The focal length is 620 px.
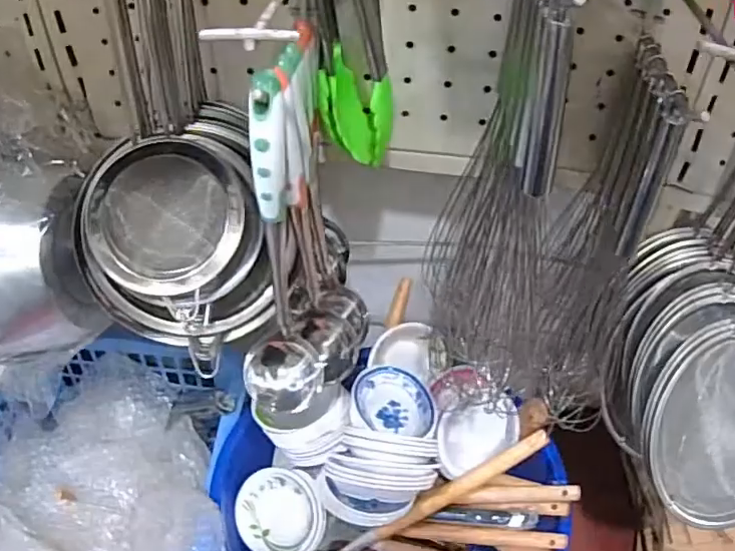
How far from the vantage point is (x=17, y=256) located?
38.3 cm

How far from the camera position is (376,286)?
658 mm

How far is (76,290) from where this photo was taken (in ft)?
1.415

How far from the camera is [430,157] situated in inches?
19.50

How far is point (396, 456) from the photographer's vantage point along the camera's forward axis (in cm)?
53.5

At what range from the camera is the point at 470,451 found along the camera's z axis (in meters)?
0.558

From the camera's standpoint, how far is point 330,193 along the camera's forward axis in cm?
57.7

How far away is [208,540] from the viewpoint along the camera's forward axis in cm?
49.8
